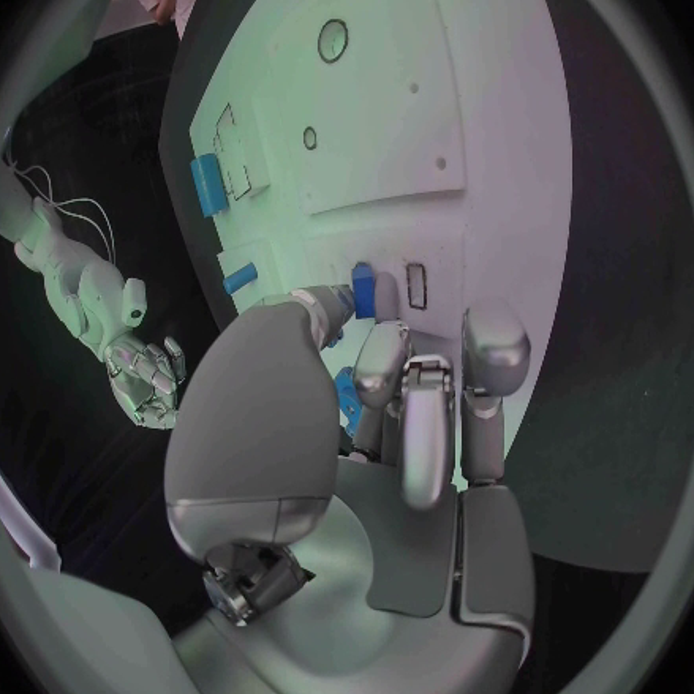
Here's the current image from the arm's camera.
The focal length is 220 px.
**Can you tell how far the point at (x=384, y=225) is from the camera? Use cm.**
12.0 centimeters

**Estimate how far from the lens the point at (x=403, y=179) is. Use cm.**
9.5 centimeters

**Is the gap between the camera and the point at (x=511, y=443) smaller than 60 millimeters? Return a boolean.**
false

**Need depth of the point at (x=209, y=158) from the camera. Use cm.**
17.3 centimeters

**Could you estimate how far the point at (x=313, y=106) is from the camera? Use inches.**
3.9 inches

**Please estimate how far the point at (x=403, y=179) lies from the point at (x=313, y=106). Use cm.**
6.9 centimeters

